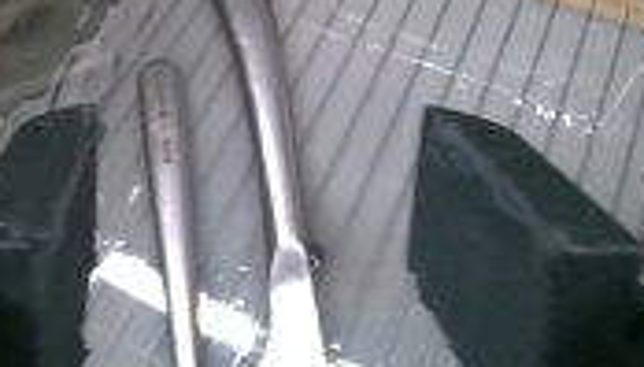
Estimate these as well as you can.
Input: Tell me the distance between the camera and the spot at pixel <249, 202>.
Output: It's about 22.1 cm away.
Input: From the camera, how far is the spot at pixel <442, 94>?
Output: 24.3 cm or so.
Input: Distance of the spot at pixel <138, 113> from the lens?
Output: The camera is 23.3 cm from the spot at pixel <138, 113>.
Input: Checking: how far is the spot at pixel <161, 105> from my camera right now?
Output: Somewhere near 23.1 cm.
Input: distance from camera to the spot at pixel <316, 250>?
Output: That's 21.6 cm.
